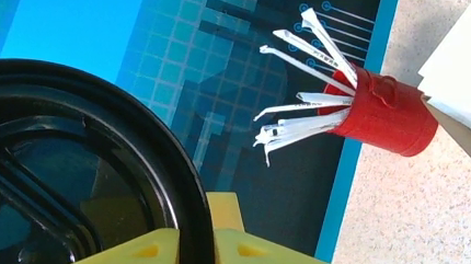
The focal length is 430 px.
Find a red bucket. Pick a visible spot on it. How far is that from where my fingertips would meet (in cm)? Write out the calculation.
Where the fingertips would meet: at (197, 250), depth ≈ 9.3 cm
Red bucket: at (390, 118), depth ≈ 51.5 cm
Ahead = object depth - fingertip depth = 51.5 - 9.3 = 42.2 cm
Right of the fingertips ≈ 23.9 cm
Down from the fingertips ≈ -0.1 cm
Distance = √(ahead² + right² + down²) = √(42.2² + 23.9² + (-0.1)²) = 48.5 cm
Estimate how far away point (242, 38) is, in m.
0.75
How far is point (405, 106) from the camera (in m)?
0.52
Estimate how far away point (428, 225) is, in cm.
48.6
